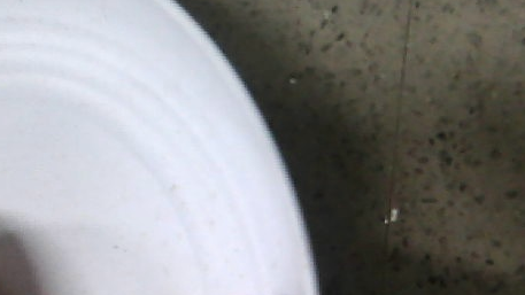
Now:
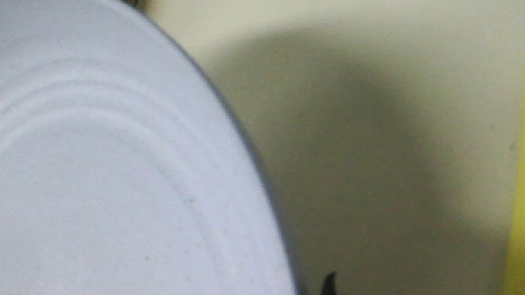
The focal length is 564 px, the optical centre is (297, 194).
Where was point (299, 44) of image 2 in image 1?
out of view
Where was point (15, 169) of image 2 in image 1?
out of view
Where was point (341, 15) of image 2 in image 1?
out of view
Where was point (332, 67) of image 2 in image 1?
out of view
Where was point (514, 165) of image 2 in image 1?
out of view
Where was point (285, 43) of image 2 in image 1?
out of view
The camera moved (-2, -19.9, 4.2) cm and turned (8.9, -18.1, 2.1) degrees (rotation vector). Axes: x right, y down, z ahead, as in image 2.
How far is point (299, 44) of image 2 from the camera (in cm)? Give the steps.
Same point in image 1: out of view, so can't triangulate
Depth by eye ≈ 24.1 cm
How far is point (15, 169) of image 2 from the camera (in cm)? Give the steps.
Same point in image 1: out of view, so can't triangulate
Depth by eye ≈ 19.4 cm
